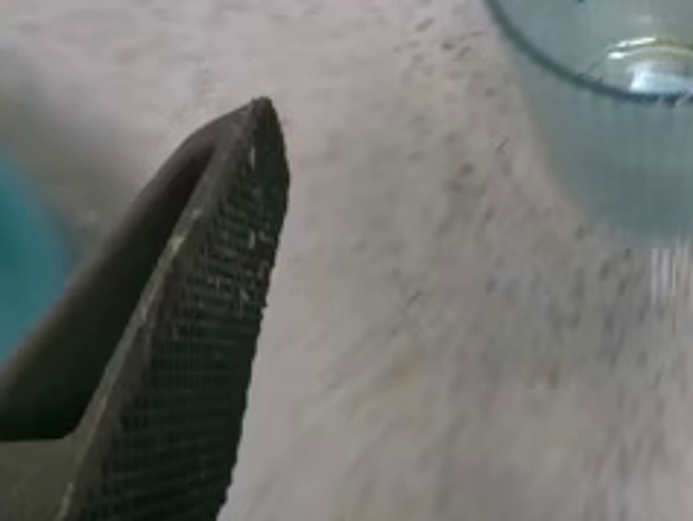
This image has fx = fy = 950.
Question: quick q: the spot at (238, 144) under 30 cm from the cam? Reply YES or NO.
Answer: YES

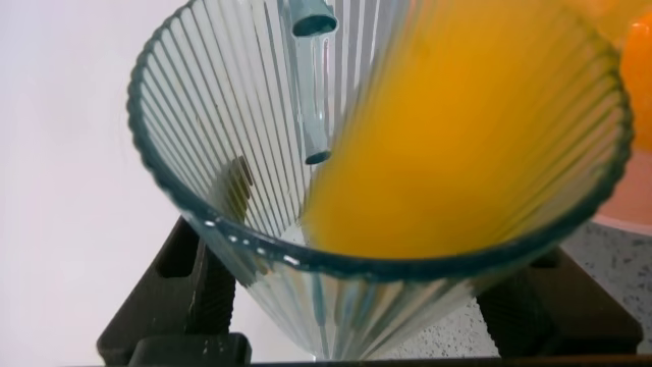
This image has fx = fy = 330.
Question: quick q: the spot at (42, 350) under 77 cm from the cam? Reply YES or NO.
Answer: YES

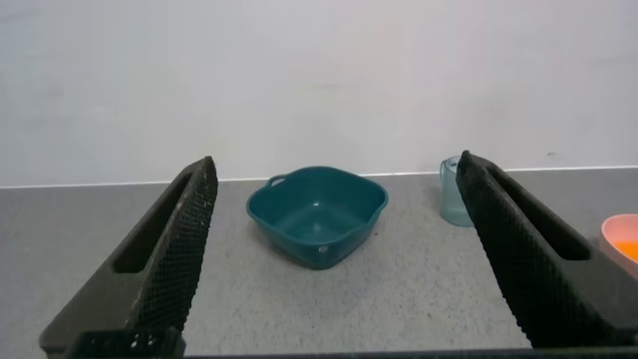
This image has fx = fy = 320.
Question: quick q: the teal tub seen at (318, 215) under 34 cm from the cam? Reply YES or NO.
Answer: NO

